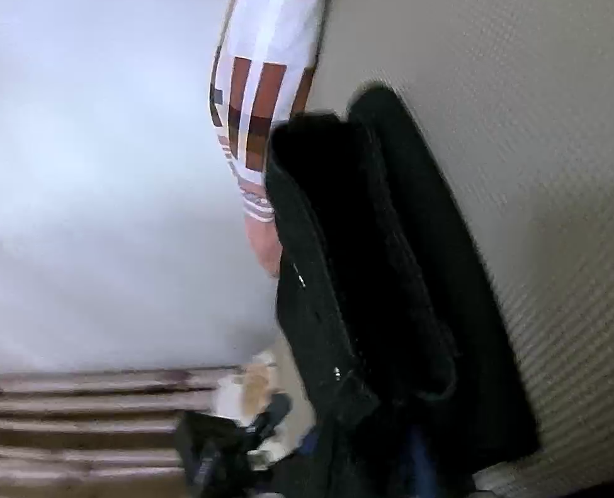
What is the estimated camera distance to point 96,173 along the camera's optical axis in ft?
2.526

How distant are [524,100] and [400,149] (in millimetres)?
77

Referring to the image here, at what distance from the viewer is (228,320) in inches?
48.38

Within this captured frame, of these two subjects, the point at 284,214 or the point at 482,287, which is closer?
the point at 482,287

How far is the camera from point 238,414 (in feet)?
3.427

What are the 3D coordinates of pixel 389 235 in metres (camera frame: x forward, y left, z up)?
(0.154, -0.033, 0.006)

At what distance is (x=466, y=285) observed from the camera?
0.131m

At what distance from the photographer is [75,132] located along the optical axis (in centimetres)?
68.8

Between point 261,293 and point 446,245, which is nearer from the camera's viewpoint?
point 446,245

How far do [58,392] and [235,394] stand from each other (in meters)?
0.827

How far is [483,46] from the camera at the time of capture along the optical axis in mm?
125

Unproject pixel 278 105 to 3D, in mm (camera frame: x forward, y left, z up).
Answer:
(499, 44, 194)

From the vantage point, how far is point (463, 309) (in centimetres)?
12.9

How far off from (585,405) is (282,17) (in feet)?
1.643

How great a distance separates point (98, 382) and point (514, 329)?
158.7 cm

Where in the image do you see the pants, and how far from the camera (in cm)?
(376,254), 15.3 cm

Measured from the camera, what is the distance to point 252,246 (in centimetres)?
70.3

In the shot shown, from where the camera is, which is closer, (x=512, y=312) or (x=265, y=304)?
(x=512, y=312)
